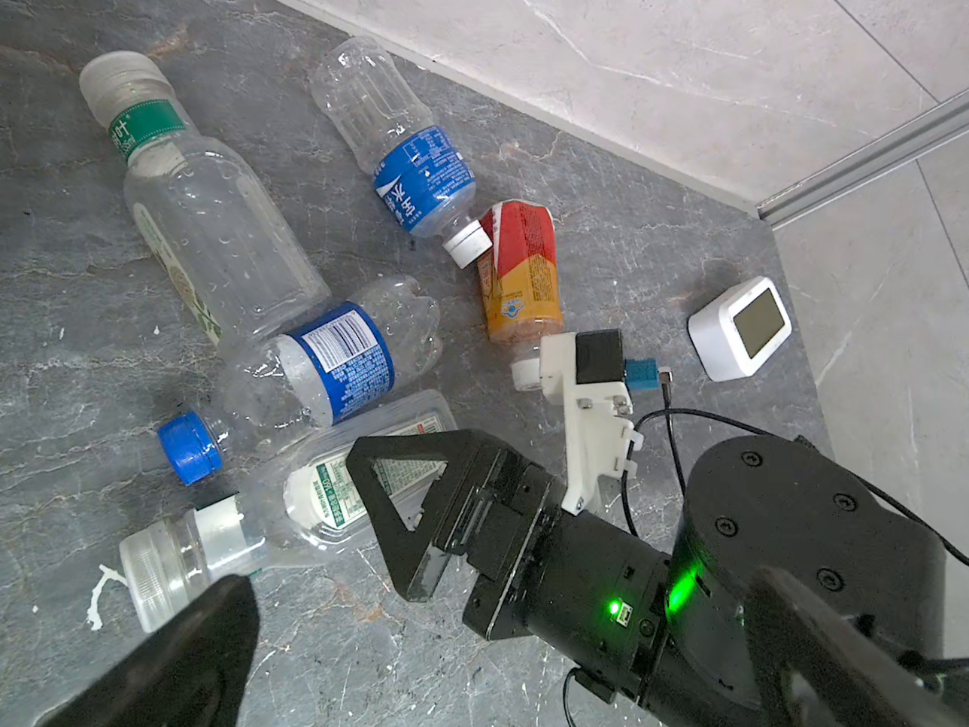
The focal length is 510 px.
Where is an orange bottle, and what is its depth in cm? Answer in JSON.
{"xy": [521, 265], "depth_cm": 37.5}
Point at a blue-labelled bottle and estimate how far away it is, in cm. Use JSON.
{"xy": [296, 381], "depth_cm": 26.0}
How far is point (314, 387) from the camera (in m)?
0.264
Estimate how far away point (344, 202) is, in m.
0.370
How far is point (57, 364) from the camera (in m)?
0.250
